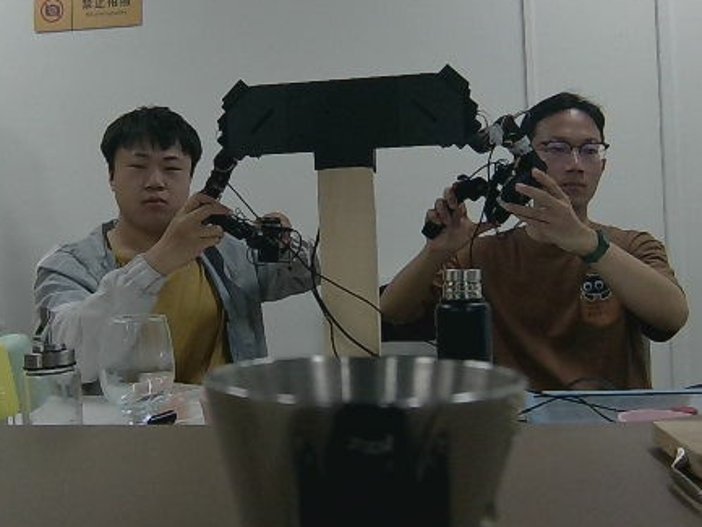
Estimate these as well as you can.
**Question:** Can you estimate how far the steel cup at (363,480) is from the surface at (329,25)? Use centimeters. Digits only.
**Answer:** 252

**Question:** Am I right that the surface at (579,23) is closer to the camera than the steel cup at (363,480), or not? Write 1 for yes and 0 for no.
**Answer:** 0

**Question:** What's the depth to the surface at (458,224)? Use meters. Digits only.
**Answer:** 1.43

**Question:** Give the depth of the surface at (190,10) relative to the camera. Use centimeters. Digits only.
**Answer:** 258

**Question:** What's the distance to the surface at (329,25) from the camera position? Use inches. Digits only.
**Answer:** 101

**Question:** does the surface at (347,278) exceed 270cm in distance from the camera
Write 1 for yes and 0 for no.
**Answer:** 0

